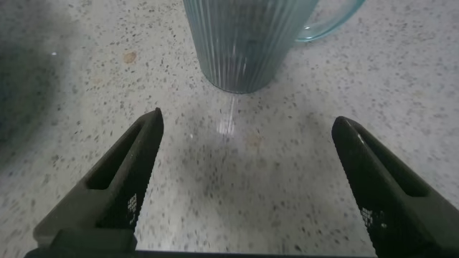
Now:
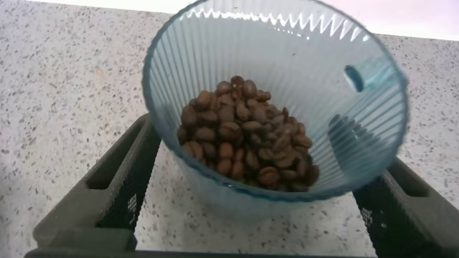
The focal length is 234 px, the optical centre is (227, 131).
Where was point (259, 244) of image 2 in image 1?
[237, 110]
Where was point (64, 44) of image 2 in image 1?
out of view
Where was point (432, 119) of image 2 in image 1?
[427, 62]
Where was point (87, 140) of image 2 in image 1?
[129, 11]
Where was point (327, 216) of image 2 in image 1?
[296, 108]
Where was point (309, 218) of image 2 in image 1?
[281, 104]
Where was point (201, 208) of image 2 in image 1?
[201, 77]
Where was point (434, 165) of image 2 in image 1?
[407, 97]
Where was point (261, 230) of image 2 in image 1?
[241, 102]
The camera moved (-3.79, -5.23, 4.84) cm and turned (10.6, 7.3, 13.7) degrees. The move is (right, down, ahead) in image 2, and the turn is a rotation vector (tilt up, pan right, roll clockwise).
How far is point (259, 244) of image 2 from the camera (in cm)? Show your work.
Same point in image 1: (237, 110)
Lens distortion: small
With the camera's turn undone = (237, 110) rotated by (-10.6, -7.3, -13.7) degrees = (207, 155)
Parallax in y = 155 - 244 = -89 px
Pixels from centre = 155 - 131 = 24 px
Depth = (focal length * move down - pixels from centre * move ahead) / parallax = (234 * (-5.23) - 24 * 4.84) / (-89) = (-1223.82 - 116.16) / (-89) = -1339.98 / (-89) = 15.1 cm
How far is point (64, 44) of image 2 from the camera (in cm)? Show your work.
Same point in image 1: out of view, so can't triangulate
Estimated depth ≈ 21.9 cm
